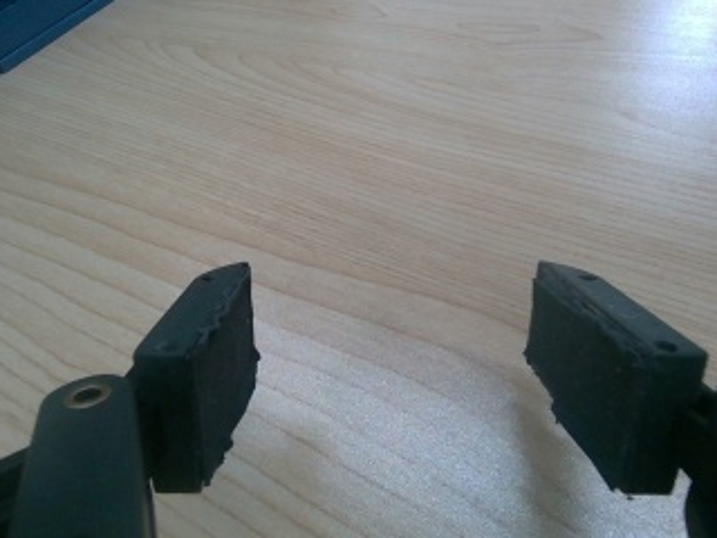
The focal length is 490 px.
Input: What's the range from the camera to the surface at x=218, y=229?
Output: Around 16.4 cm.
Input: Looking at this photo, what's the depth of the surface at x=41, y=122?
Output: Around 22.5 cm.
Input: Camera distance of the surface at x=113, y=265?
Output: Around 16.0 cm.
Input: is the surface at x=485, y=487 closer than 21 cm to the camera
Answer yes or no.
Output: Yes.
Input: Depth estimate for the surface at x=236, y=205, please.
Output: Around 17.1 cm.
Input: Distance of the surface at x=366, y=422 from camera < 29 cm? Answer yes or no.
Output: Yes.
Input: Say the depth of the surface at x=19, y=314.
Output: Around 15.3 cm.
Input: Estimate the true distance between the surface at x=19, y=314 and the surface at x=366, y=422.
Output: Around 11.8 cm.
